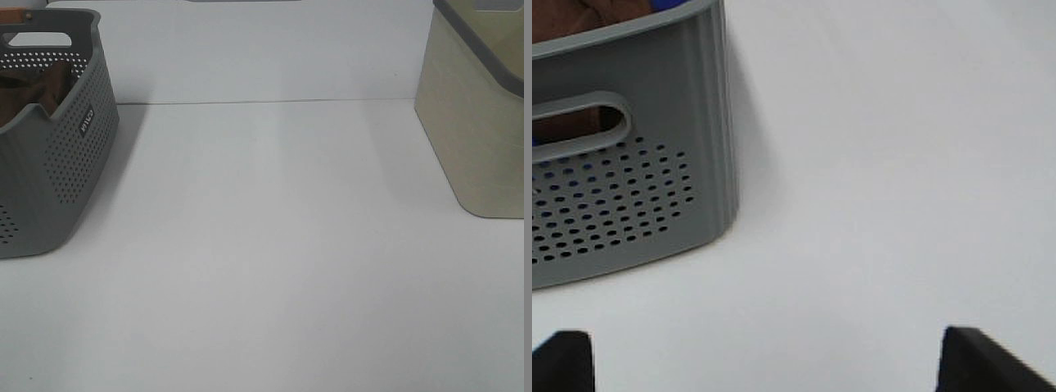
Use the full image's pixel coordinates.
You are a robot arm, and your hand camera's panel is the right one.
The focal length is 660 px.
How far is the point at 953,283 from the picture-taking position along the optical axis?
1.434 feet

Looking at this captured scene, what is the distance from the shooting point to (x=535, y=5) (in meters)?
0.458

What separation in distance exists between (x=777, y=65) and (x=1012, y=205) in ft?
0.787

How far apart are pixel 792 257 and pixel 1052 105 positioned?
0.855 ft

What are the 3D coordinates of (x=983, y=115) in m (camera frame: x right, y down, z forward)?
(0.153, -0.066, 0.546)

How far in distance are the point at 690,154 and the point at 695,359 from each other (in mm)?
127

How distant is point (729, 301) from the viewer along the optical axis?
429mm

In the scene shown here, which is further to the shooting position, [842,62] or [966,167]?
[842,62]

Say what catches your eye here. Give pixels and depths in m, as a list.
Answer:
- grey perforated basket (566,198): 0.368 m

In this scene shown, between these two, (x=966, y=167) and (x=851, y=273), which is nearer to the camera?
(x=851, y=273)

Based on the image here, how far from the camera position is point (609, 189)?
0.374m

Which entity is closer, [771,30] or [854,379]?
[854,379]

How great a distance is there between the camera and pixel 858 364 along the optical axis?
39.8 cm

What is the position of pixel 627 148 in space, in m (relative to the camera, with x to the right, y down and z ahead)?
(-0.091, -0.026, 0.356)

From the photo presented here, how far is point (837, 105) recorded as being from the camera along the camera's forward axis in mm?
557

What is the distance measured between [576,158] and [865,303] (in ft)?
0.660

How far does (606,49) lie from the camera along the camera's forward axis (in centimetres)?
30.2

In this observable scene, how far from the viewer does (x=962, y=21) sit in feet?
2.083
